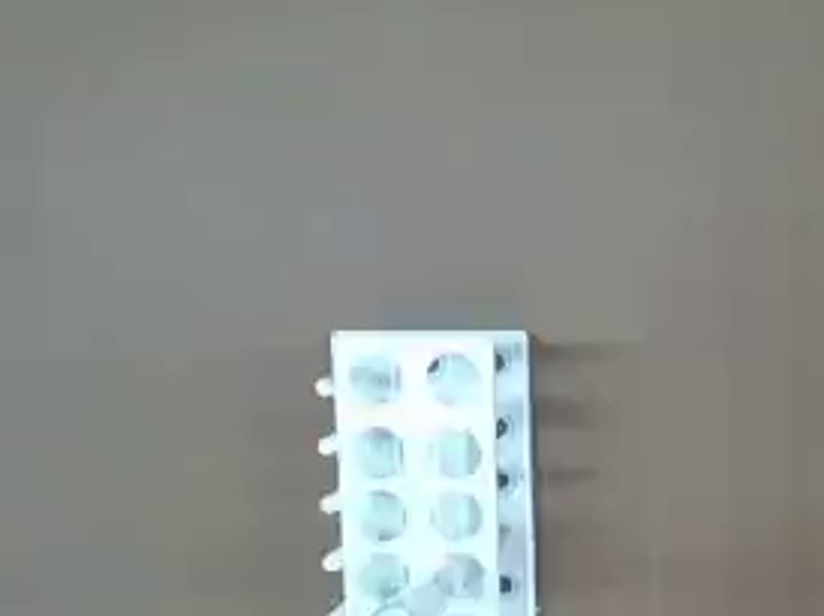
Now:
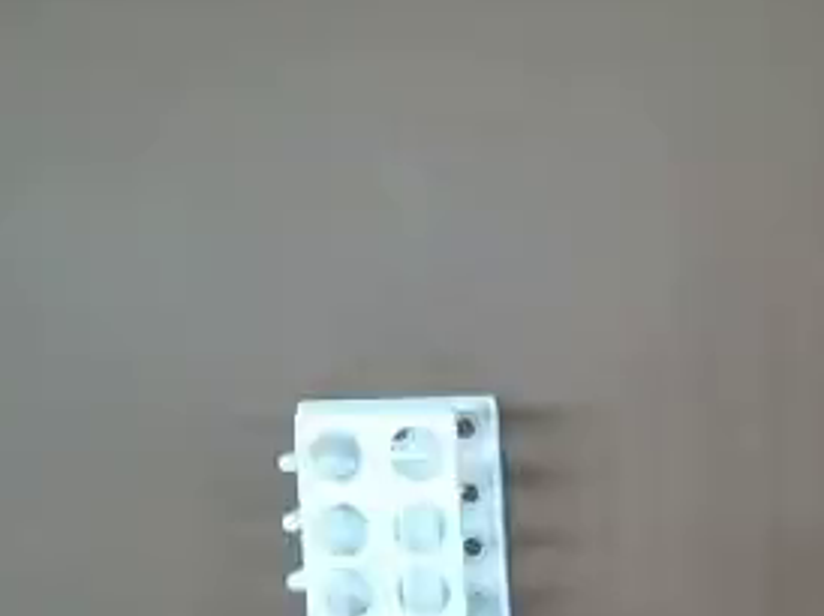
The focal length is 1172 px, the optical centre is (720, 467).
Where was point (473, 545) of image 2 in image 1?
[502, 477]
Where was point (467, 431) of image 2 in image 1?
[500, 364]
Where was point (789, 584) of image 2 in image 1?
[809, 527]
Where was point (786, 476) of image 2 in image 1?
[810, 420]
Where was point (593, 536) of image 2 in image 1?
[619, 474]
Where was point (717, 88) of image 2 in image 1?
[755, 34]
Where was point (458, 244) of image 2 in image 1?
[495, 181]
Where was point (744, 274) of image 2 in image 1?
[776, 220]
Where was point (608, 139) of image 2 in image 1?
[647, 82]
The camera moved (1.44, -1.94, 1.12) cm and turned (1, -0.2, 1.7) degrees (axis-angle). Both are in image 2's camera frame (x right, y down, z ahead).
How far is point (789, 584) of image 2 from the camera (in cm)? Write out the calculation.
Same point in image 1: (809, 527)
Lens distortion: small
With the camera's turn undone = (809, 527) rotated by (-1, 0.2, -1.7) degrees = (815, 545)
Disparity in y = 545 - 584 = -39 px
Pixels from centre = 545 - 467 = 78 px
Depth = (focal length * move down - pixels from centre * move ahead) / disparity = (1172 * (-1.94) - 78 * 1.12) / (-39) = (-2273.68 - 87.36) / (-39) = -2361.04 / (-39) = 60.5 cm
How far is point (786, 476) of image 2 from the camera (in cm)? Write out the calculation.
Same point in image 1: (810, 420)
Lens distortion: small
With the camera's turn undone = (810, 420) rotated by (-1, 0.2, -1.7) degrees = (813, 438)
Disparity in y = 438 - 476 = -38 px
Pixels from centre = 438 - 467 = -29 px
Depth = (focal length * move down - pixels from centre * move ahead) / disparity = (1172 * (-1.94) - (-29) * 1.12) / (-38) = (-2273.68 - (-32.48)) / (-38) = -2241.2 / (-38) = 59.0 cm
